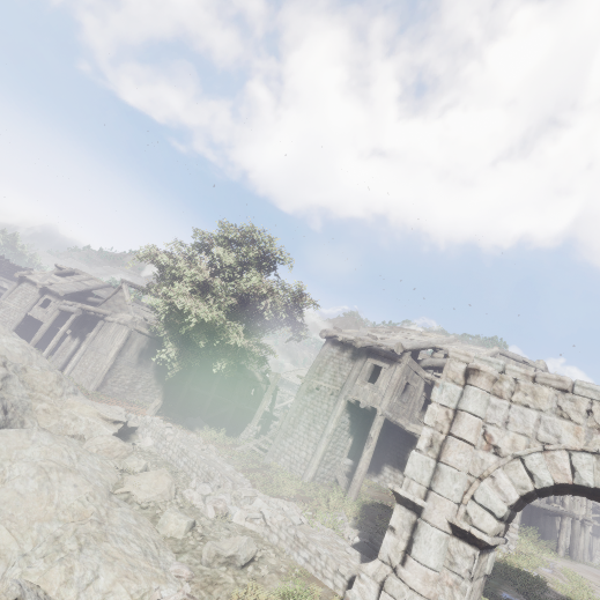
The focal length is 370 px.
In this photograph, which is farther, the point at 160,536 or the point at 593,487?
the point at 160,536

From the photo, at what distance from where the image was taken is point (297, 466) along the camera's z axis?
59.5 feet

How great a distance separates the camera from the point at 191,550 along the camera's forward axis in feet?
29.0

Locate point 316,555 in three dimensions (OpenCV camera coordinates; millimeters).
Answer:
(431, 6498, 9515)

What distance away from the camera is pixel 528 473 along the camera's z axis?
25.1ft

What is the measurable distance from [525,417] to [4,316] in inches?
1648

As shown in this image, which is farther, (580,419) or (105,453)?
(105,453)

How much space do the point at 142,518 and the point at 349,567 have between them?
212 inches

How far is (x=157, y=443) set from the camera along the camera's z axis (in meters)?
15.8

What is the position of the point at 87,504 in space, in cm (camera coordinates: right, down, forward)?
(-491, 476, 888)

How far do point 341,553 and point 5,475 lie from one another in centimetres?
887

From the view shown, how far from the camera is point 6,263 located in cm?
5131

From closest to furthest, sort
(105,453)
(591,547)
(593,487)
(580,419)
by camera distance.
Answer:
(593,487), (580,419), (105,453), (591,547)

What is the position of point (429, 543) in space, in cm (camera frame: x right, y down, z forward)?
(271, 510, 772)

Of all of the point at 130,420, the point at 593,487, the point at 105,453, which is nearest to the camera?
the point at 593,487

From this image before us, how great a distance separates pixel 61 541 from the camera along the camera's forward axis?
7458mm

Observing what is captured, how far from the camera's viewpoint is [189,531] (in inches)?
374

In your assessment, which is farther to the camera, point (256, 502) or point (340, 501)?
point (340, 501)

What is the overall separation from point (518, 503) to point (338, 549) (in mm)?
5078

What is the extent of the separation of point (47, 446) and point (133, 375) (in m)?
17.3

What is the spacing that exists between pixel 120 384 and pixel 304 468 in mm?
15875

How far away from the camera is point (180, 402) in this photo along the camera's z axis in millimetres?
27737

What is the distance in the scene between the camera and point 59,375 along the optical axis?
56.4ft
